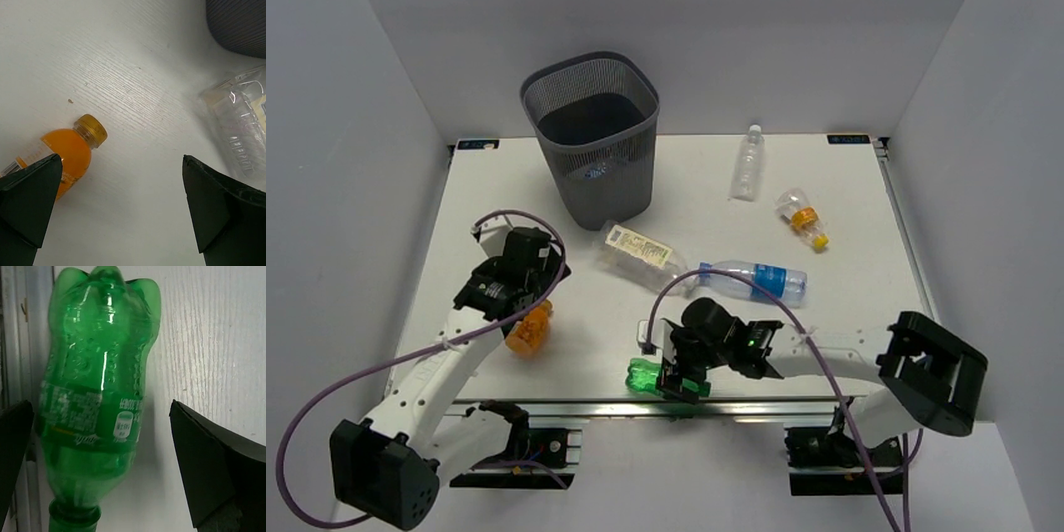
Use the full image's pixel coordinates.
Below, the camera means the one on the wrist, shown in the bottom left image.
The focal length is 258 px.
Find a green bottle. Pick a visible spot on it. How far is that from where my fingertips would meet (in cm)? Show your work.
Where the fingertips would meet: at (100, 407), depth ≈ 14.9 cm
Green bottle: at (95, 407), depth ≈ 12.1 cm
Ahead = object depth - fingertip depth = 12.1 - 14.9 = -2.8 cm
Right of the fingertips ≈ -0.1 cm
Down from the fingertips ≈ -0.3 cm
Distance = sqrt(ahead^2 + right^2 + down^2) = sqrt((-2.8)^2 + (-0.1)^2 + (-0.3)^2) = 2.8 cm
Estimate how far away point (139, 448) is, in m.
0.18
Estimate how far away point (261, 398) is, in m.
0.17
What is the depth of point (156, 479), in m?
0.18
